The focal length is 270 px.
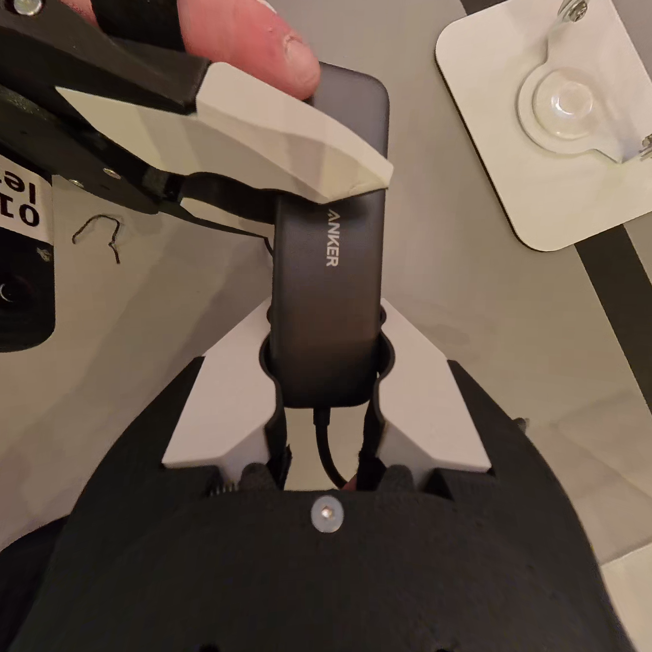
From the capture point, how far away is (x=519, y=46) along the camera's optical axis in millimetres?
249

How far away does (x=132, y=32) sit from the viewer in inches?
2.68

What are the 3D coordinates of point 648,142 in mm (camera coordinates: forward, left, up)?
(223, -263, 149)

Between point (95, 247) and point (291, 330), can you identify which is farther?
point (95, 247)

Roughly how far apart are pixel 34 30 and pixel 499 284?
0.284 meters

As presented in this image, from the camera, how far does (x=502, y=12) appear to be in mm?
251

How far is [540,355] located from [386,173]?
0.785 ft

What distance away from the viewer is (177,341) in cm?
24.1

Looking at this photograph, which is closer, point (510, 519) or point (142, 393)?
point (510, 519)

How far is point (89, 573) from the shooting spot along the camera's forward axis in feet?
0.149

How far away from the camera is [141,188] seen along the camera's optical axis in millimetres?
117

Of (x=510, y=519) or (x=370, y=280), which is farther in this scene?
(x=370, y=280)

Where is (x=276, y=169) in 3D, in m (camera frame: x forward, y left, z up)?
(0.080, 0.014, 0.046)

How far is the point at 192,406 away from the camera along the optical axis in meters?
0.074

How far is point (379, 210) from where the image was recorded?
0.094 metres

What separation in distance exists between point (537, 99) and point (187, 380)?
0.347 meters

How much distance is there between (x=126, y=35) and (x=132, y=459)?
0.339 ft
